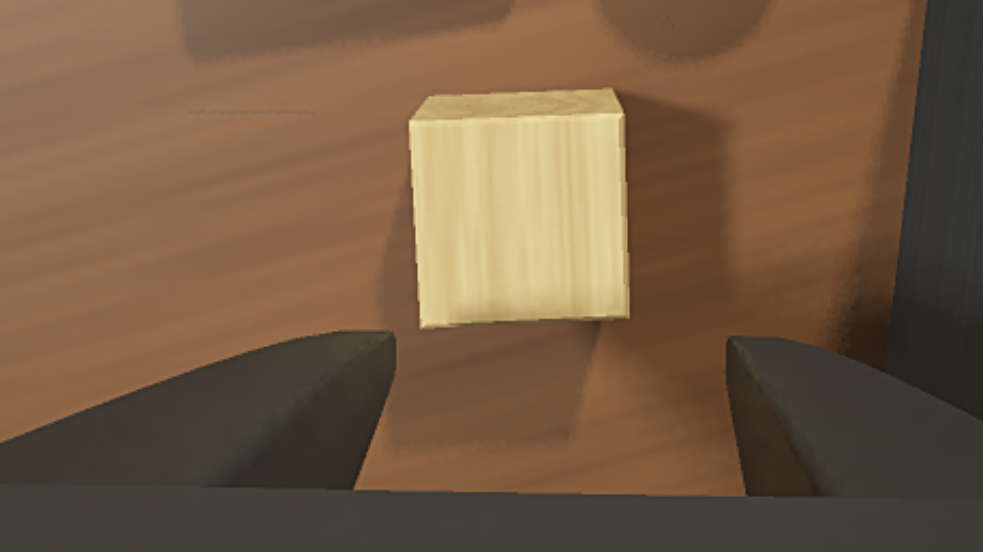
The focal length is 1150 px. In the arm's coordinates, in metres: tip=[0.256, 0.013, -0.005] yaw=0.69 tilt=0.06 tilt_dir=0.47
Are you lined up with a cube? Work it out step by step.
Cube: at (521, 208)
Going straight down, the gripper lands at: (558, 307)
Offset right in the picture ≈ -0.006 m
Offset up in the picture ≈ 0.015 m
Picture right, in the arm's axes = (cos(yaw), sin(yaw)) = (cos(0.69), sin(0.69)) = (0.771, 0.637)
Picture up, in the arm's axes = (-sin(yaw), cos(yaw)) = (-0.637, 0.771)
Move = offset right × picture right + offset up × picture up = -0.006 × (0.771, 0.637) + 0.015 × (-0.637, 0.771) = (-0.014, 0.008) m
New position = tip + move = (0.256, 0.013) + (-0.014, 0.008) = (0.242, 0.021) m
Distance to move = √((-0.014)² + 0.008²) = 0.016 m
Lined up (within 0.02 m)? 0.016 < 0.02, so yes
